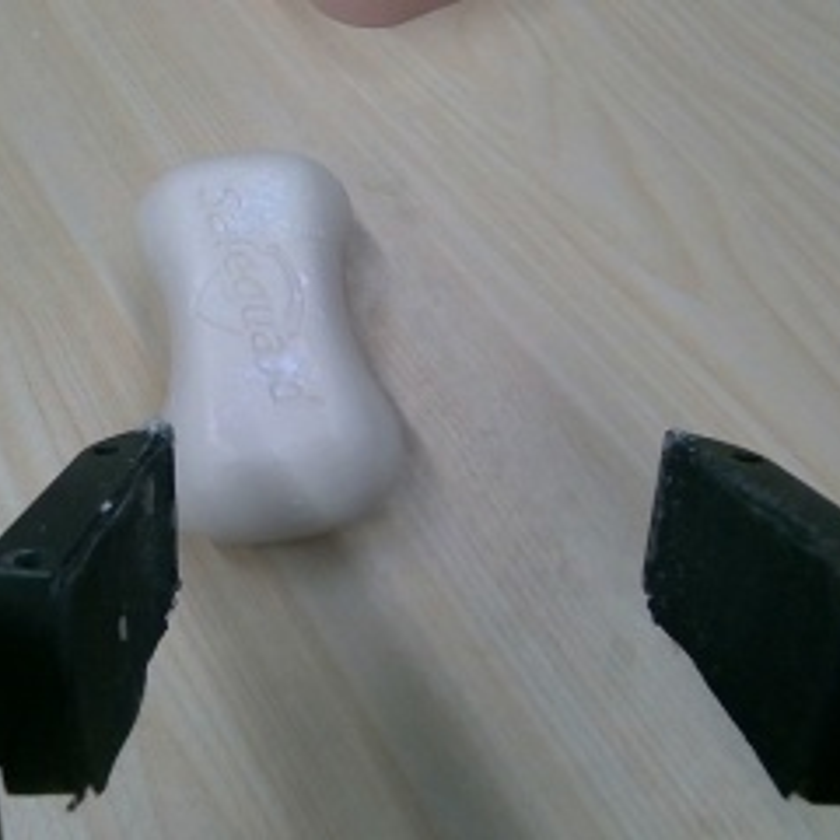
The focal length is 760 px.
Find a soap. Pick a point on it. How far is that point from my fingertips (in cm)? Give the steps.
Where the fingertips would meet: at (398, 463), depth ≈ 11.2 cm
Soap: at (274, 369), depth ≈ 15.4 cm
Ahead = object depth − fingertip depth = 15.4 − 11.2 = 4.2 cm
Right of the fingertips ≈ -2.2 cm
Down from the fingertips ≈ -1.7 cm
Total distance = √(ahead² + right² + down²) = √(4.2² + (-2.2)² + (-1.7)²) = 5.0 cm
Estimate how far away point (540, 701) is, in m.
0.164
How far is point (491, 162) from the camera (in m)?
0.215
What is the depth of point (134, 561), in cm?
8.2
